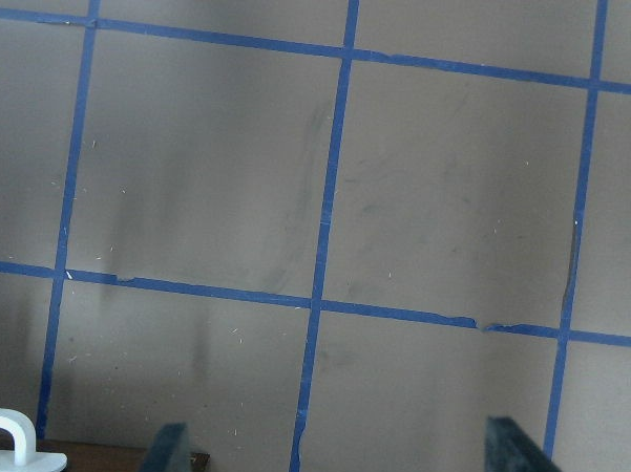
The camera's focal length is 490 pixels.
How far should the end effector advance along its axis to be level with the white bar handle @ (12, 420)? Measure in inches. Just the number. 6.4
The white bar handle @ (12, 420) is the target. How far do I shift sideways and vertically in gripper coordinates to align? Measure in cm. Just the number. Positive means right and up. (-20.8, -7.4)
